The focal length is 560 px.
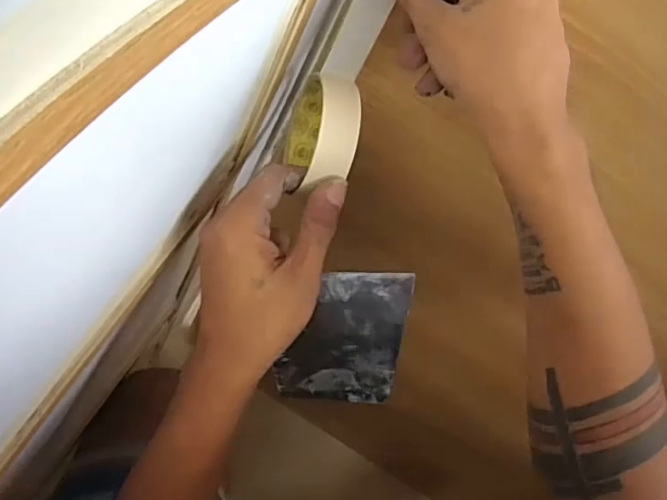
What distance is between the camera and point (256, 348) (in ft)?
1.109

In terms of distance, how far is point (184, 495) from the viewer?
34.2 cm

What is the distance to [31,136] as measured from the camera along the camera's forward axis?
10.7 centimetres

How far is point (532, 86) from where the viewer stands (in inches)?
10.33

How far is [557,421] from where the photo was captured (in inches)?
11.16

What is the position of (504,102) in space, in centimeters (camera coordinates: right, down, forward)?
(8.9, -7.3, 26.5)

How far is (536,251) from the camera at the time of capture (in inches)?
10.95

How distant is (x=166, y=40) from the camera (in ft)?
0.480

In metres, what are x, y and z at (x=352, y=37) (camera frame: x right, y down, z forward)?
(0.017, -0.136, 0.343)

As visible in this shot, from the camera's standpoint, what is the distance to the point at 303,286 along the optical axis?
1.139 ft

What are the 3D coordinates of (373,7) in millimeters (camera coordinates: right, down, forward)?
(32, -152, 331)

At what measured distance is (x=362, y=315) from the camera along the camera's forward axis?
37.5 cm
